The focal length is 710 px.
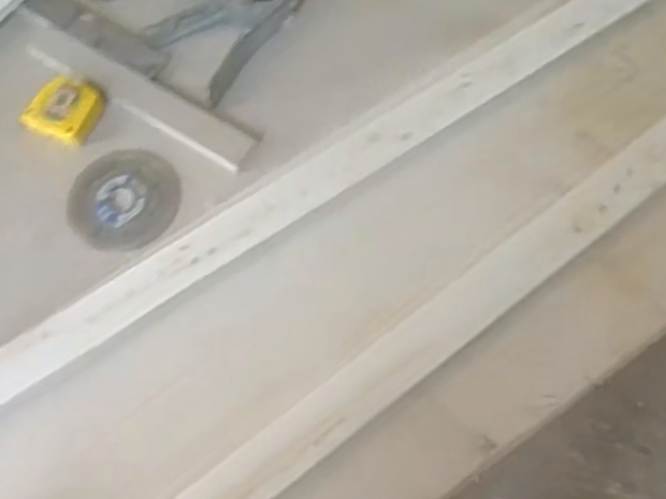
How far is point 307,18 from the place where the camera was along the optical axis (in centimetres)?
64.7

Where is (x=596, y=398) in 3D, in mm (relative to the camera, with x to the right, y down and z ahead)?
(510, 288, 1419)

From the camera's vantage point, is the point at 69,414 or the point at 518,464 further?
the point at 518,464

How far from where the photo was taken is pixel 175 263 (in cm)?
56.7

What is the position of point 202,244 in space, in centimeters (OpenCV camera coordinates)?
(-10.7, -0.5, 57.3)

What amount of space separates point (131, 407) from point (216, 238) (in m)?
0.145

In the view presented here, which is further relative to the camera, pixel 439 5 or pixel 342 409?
pixel 439 5

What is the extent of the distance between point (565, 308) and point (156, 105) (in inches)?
15.14

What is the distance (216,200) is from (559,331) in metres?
0.289

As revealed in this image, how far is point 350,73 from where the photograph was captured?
0.626 meters

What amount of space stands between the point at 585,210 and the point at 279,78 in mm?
282

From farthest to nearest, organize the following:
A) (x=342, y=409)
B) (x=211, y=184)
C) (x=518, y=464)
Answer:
(x=518, y=464) → (x=211, y=184) → (x=342, y=409)

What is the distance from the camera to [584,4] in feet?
2.128

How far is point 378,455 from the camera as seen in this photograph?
513 mm

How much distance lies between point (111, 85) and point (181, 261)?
0.192 meters

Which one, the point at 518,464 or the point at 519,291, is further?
the point at 518,464

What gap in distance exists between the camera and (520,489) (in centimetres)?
131.8

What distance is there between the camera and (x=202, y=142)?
0.609 metres

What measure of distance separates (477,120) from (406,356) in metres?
0.217

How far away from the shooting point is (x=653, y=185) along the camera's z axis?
0.569 metres

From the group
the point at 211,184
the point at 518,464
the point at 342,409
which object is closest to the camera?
the point at 342,409

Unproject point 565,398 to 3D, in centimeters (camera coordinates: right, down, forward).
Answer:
(16.7, 10.7, 52.6)

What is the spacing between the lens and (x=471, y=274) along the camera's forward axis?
55.4 centimetres
